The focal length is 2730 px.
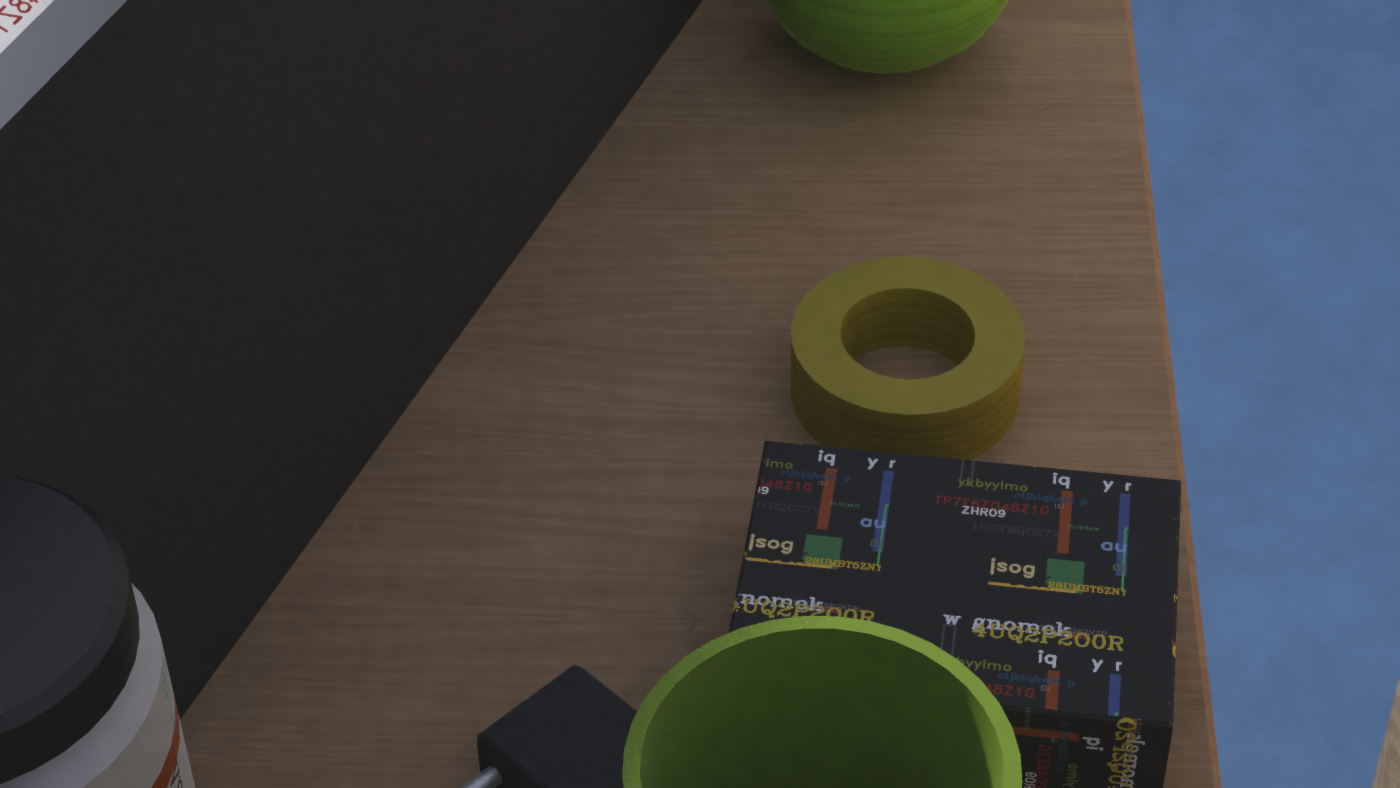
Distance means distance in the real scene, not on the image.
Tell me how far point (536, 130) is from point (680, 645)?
0.15 m

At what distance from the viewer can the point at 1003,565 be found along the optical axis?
0.58 metres

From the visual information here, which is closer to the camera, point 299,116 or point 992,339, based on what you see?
point 299,116

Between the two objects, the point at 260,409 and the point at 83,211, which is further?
the point at 260,409

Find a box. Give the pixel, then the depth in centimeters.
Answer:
(991, 588), 57.5 centimeters

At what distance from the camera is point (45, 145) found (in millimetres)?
479

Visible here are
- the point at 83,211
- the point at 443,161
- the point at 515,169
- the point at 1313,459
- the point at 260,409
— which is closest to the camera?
the point at 83,211

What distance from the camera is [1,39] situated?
0.60m

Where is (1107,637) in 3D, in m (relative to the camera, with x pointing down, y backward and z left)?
(0.050, -0.565, -0.084)

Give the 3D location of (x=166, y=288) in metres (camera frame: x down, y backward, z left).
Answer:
(-0.021, -0.533, 0.104)

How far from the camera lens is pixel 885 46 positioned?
0.72 meters

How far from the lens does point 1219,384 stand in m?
1.89

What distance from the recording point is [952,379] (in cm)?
63.5

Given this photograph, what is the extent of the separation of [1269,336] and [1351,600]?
0.818 feet

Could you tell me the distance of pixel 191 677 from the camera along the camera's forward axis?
1.933ft

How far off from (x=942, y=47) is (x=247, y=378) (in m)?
0.24

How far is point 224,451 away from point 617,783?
0.358 ft

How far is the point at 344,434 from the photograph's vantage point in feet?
2.06
